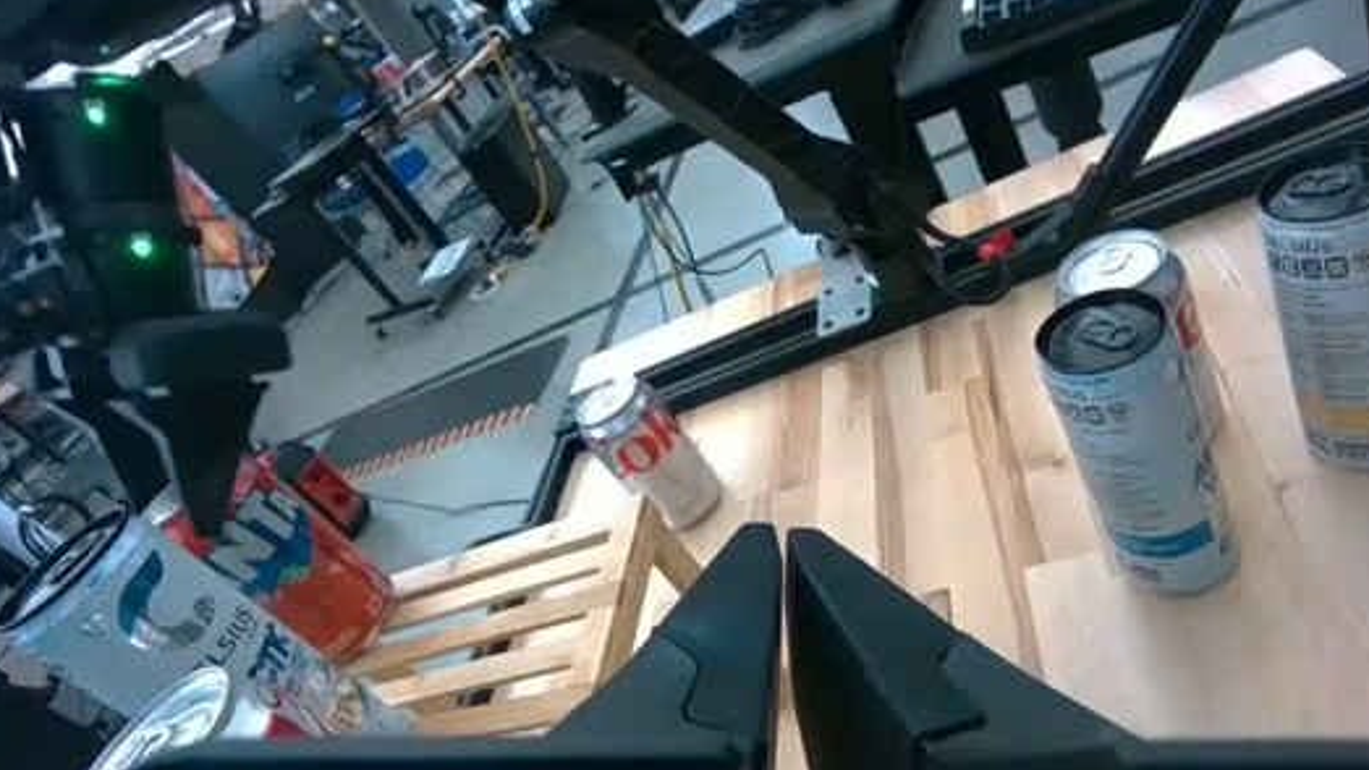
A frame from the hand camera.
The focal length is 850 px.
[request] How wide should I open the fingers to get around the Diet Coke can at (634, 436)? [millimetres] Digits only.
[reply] 59
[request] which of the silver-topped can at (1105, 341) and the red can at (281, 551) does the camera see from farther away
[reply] red can
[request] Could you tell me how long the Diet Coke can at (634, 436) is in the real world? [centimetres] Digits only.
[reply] 13.3
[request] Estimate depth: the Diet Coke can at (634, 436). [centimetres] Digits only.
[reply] 62.6
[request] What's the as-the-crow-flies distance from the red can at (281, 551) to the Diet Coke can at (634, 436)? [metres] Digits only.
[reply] 0.261
